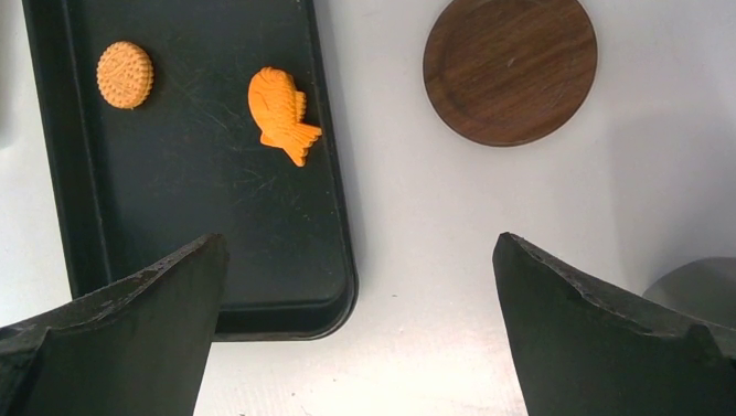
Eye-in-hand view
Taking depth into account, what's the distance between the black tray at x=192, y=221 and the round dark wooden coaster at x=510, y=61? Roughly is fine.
9 in

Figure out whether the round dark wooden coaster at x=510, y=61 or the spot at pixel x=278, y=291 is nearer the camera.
the round dark wooden coaster at x=510, y=61

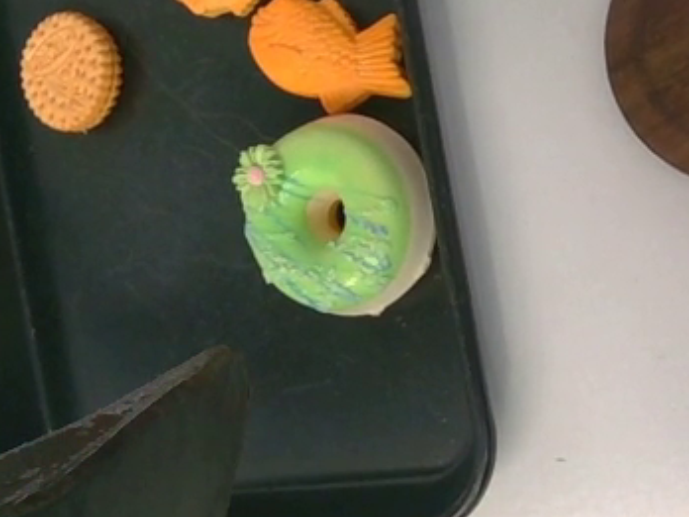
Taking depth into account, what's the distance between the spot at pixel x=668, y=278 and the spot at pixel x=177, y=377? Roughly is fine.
7 in

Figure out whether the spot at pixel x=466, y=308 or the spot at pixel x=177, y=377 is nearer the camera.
the spot at pixel x=177, y=377

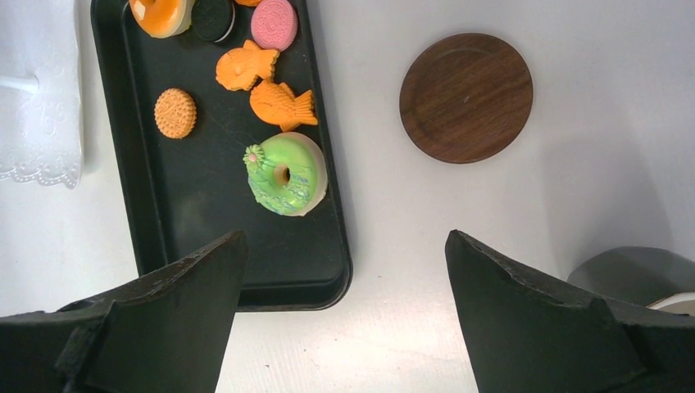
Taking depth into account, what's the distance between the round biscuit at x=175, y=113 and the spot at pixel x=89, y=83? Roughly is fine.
6 in

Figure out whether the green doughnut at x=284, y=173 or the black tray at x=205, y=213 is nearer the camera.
the green doughnut

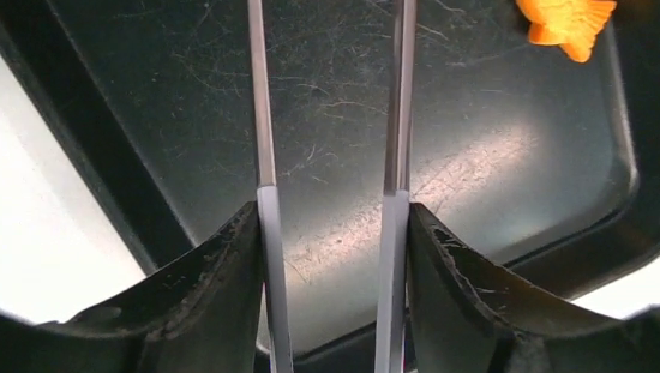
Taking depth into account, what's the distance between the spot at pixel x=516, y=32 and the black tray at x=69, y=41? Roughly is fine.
7 in

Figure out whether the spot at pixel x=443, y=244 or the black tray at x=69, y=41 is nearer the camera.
the spot at pixel x=443, y=244

